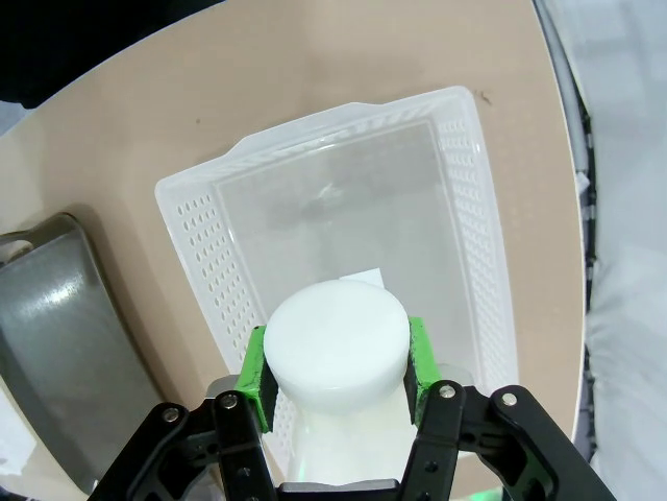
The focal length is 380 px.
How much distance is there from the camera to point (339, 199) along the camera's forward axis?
30.1 centimetres

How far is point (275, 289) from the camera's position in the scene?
32.7cm

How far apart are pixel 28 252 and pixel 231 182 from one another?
0.864 feet

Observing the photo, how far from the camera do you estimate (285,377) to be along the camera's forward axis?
0.119 metres

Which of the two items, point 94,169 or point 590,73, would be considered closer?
point 94,169

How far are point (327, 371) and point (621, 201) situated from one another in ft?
4.084

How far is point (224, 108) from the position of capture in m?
0.283

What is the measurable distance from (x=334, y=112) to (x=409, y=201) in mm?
113

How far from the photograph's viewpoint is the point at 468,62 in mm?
264

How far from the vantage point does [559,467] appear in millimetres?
66

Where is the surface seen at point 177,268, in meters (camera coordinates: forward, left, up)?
(0.326, 0.145, -0.010)

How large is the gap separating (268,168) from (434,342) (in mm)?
213

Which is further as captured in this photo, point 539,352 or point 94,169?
point 539,352

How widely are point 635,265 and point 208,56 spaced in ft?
4.217

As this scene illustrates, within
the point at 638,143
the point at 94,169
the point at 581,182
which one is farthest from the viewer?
the point at 581,182

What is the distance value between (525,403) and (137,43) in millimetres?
370

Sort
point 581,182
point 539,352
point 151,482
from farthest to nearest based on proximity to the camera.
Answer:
point 581,182 → point 539,352 → point 151,482

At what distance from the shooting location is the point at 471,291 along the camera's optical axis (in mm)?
317

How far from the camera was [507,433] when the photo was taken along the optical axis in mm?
85

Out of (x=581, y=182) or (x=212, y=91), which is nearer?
(x=212, y=91)

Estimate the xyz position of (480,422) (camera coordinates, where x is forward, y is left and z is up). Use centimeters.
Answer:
(9.1, -4.0, -4.5)

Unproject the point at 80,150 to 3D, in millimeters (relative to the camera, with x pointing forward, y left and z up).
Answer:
(294, 244, 102)

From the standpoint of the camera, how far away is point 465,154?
23.8cm
